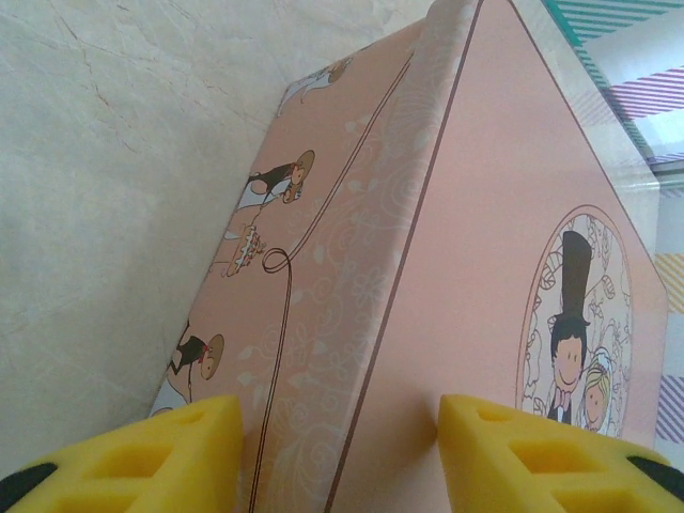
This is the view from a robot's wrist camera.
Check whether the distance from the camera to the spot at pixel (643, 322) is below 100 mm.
no

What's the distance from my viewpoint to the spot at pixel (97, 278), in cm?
12.4

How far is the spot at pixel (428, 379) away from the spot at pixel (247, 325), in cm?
4.9

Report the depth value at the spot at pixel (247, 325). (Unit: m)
0.111

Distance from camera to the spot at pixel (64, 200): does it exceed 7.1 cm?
yes

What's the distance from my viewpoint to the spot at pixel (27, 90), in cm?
11.2

